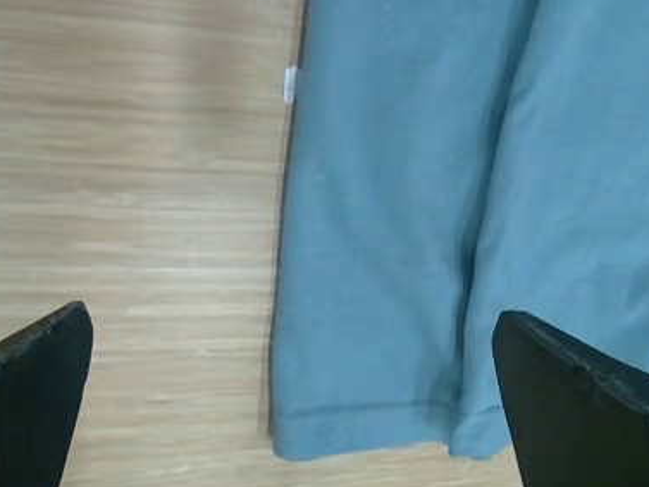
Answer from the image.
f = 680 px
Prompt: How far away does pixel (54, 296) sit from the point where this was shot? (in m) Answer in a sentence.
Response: The depth is 0.287 metres.

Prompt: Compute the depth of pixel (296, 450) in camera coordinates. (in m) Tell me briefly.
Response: Estimated at 0.325 metres.

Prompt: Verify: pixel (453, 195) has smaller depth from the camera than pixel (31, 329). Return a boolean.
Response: False

